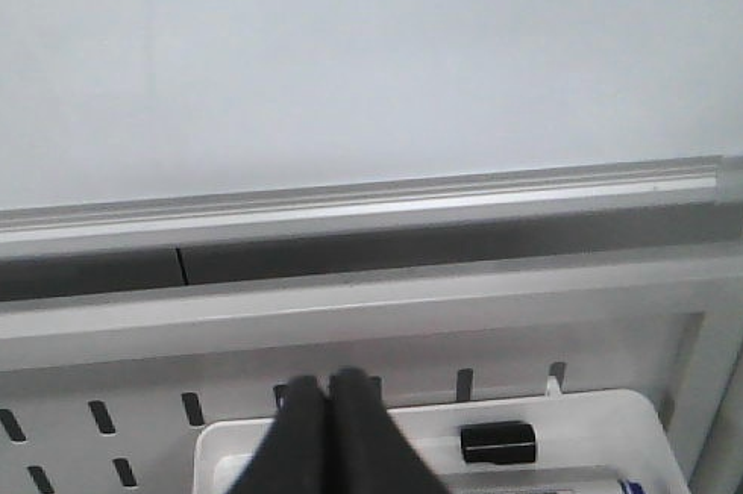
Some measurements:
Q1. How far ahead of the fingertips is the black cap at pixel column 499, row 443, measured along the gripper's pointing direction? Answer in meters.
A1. 0.18 m

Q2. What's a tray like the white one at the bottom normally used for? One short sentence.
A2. It's normally used for holding or carrying small items.

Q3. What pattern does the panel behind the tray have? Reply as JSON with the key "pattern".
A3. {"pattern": "rows of short vertical slots"}

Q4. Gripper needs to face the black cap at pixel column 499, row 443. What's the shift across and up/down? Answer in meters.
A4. 0.08 m right; 0.14 m down

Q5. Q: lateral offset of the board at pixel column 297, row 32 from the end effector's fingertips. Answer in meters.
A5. 0.01 m left

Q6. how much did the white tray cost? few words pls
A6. Can't tell from a photo.

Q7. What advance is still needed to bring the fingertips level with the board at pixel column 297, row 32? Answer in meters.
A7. 0.15 m

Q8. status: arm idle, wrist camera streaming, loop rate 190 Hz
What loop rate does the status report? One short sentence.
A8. The reported loop rate is 190 Hz.

